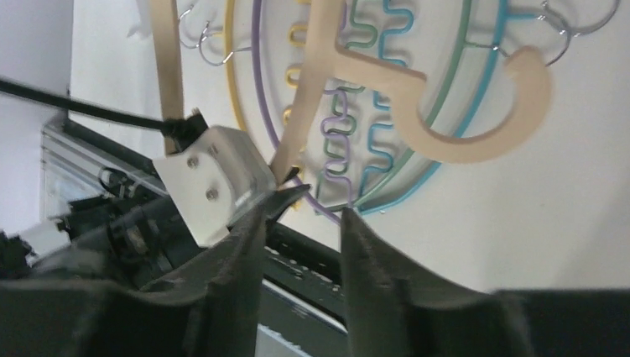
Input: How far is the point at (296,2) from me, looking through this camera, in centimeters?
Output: Estimated at 40.7 cm.
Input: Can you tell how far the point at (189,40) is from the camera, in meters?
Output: About 0.487 m from the camera.
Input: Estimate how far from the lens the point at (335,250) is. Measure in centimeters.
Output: It's 45.1 cm away.
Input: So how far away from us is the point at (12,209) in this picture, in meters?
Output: Looks like 0.689 m.
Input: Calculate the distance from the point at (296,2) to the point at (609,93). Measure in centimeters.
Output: Roughly 31.4 cm.
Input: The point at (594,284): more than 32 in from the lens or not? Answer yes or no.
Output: no
